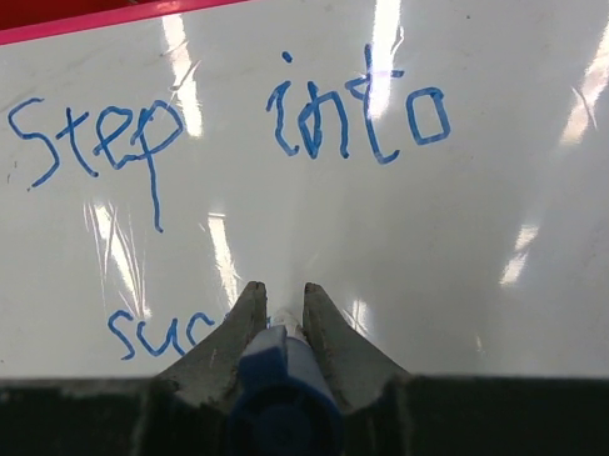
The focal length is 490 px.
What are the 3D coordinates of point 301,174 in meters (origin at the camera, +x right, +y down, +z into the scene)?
(-0.001, -0.022, 0.199)

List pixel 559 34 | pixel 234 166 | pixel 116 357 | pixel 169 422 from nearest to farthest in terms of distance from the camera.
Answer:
pixel 169 422
pixel 559 34
pixel 234 166
pixel 116 357

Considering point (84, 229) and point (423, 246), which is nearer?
point (423, 246)

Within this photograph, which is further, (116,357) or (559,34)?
(116,357)

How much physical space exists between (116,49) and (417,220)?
143mm

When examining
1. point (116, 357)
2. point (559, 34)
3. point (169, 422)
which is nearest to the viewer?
point (169, 422)

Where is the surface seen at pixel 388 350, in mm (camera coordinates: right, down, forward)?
(35, 51, 205)

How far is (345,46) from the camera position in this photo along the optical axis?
0.187 m

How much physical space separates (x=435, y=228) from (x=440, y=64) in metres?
0.061

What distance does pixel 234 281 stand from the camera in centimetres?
21.3

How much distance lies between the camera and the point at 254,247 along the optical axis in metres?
0.208

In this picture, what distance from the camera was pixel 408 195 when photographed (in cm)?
19.3

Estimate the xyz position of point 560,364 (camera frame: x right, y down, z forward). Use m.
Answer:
(0.101, 0.054, 0.193)

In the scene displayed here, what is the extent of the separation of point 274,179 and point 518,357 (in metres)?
0.121

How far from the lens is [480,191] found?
0.188m

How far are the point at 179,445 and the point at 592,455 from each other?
1.30 inches

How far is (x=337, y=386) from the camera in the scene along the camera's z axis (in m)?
0.076

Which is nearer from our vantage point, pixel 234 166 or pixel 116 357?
pixel 234 166

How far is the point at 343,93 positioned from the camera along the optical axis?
19.0 cm

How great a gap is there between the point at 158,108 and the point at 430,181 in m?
0.116

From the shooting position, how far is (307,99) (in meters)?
0.193

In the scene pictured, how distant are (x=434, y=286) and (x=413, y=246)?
0.018 metres

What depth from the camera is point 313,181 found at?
0.652 feet
